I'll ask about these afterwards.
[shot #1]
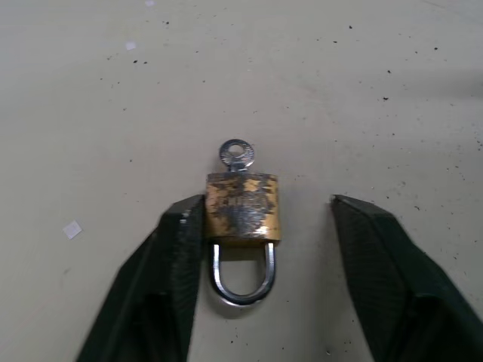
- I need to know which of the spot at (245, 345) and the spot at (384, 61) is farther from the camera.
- Looks like the spot at (384, 61).
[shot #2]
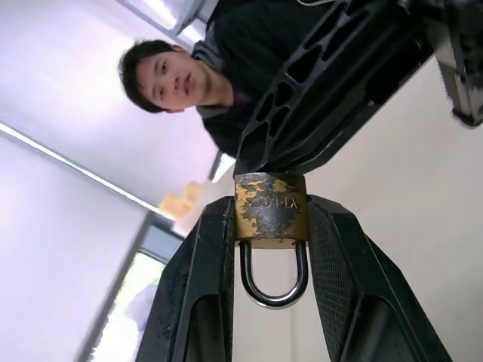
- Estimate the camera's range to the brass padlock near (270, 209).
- That's 9.2 centimeters.
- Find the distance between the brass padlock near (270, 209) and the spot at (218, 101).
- I'd say 84.6 centimeters.
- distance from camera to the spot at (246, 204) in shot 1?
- Roughly 9.3 centimeters.
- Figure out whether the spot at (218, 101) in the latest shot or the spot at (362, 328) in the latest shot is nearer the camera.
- The spot at (362, 328) in the latest shot is the nearer one.
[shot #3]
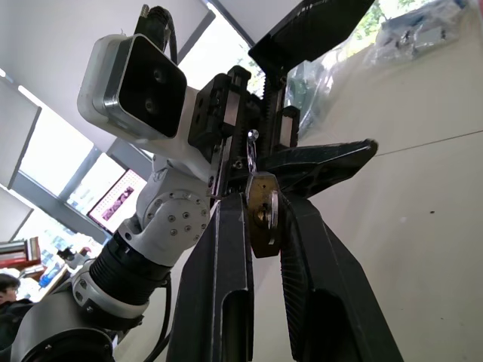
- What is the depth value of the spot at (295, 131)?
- It's about 17.2 centimeters away.
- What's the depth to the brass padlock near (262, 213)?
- It's 9.1 centimeters away.
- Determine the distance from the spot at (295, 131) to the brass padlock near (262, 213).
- 9.3 centimeters or so.
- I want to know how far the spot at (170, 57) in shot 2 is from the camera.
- Maybe 82.6 centimeters.
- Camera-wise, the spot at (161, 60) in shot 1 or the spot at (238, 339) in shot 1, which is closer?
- That's the spot at (238, 339) in shot 1.
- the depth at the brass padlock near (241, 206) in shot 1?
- Maybe 9.2 centimeters.
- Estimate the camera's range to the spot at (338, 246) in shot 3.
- Roughly 6.9 centimeters from the viewpoint.
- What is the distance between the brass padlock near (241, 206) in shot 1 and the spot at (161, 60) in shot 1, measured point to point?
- The distance is about 8.8 centimeters.
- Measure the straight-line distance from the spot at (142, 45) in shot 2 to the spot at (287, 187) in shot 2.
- They're about 88.8 centimeters apart.
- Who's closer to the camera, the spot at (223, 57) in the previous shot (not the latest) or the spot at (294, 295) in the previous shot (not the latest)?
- The spot at (294, 295) in the previous shot (not the latest), by the look of it.
